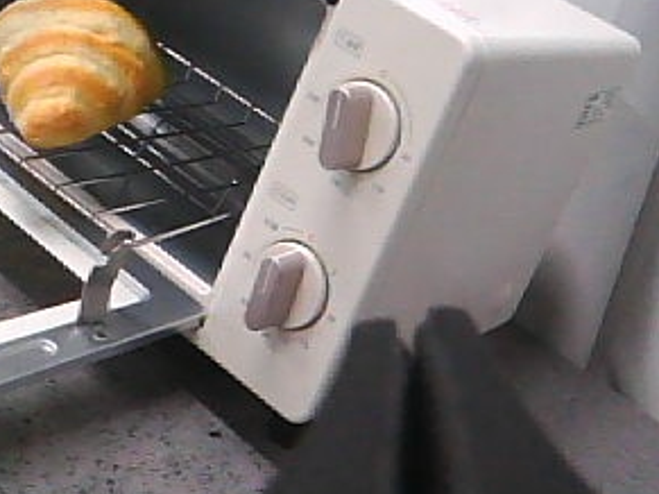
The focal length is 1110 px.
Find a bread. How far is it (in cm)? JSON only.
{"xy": [78, 64], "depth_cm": 48.7}
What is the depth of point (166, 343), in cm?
52.1
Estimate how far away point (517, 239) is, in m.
0.56
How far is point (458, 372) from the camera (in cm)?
9.7
